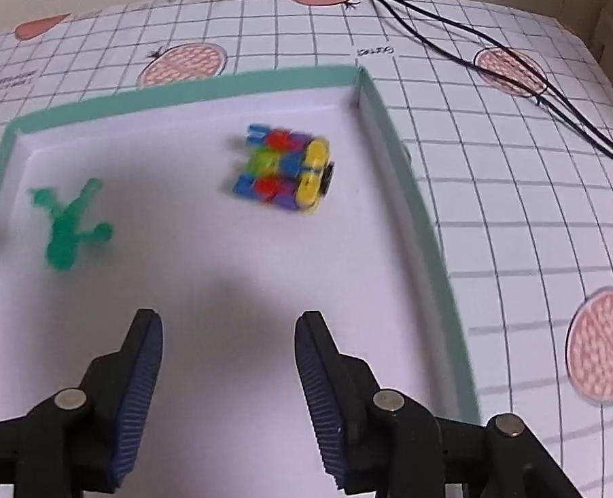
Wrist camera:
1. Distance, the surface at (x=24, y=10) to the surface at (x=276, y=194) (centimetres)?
approximately 42.1 centimetres
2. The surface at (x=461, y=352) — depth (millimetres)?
approximately 154 millimetres
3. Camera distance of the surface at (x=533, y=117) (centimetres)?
approximately 26.0 centimetres
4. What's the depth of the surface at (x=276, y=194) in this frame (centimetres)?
approximately 19.4 centimetres
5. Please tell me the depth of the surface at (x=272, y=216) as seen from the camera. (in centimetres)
approximately 21.3 centimetres
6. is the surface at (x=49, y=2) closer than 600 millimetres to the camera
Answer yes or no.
yes
